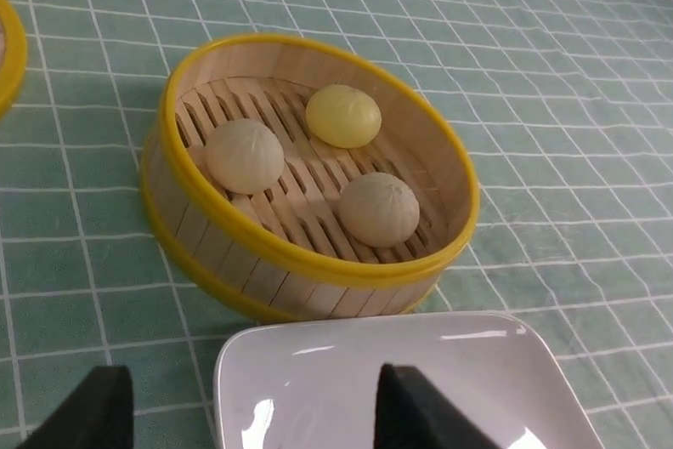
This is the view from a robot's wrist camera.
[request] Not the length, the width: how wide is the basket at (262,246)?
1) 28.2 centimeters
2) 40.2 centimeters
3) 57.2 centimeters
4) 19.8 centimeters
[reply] 4)
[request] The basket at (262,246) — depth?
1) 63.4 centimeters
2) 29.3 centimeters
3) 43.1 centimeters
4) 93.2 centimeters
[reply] 3)
